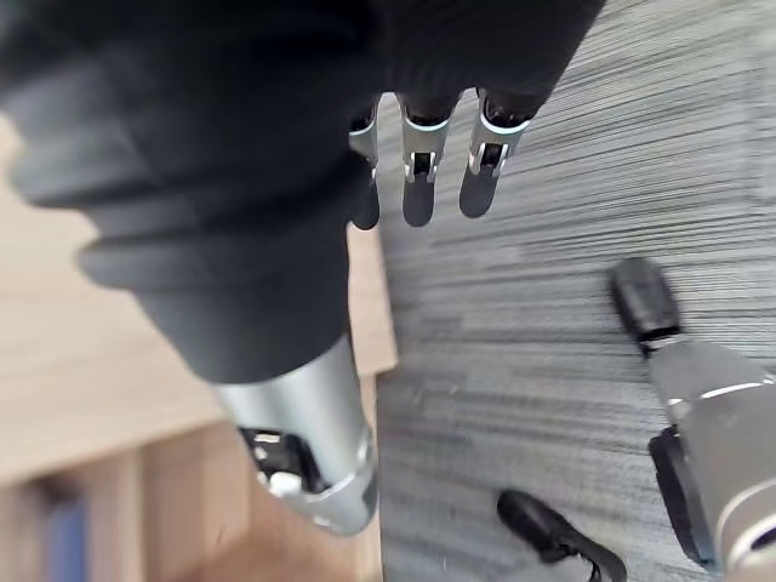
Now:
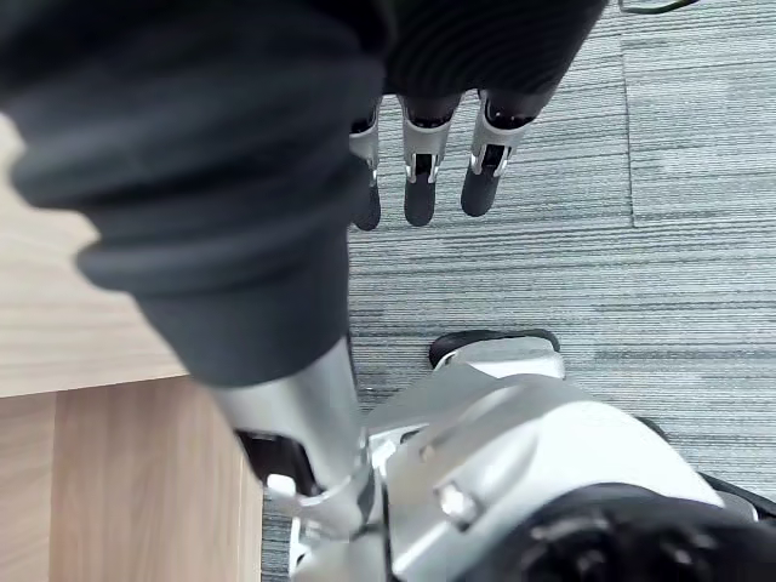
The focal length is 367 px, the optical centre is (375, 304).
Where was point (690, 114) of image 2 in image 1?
out of view
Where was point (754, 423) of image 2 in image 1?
out of view
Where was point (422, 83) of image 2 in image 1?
on the gripper
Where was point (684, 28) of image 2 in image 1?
out of view
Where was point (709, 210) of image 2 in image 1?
out of view
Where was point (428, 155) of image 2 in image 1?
on the gripper
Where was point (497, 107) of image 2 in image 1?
on the gripper
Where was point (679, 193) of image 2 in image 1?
out of view
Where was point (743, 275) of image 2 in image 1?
out of view
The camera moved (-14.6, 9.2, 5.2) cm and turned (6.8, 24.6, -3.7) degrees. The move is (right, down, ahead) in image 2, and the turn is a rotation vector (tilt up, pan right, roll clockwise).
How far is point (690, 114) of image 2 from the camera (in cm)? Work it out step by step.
In image 1: out of view, so can't triangulate
Depth ≈ 54.4 cm
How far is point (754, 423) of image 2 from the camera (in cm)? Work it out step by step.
In image 1: out of view, so can't triangulate
Depth ≈ 49.2 cm
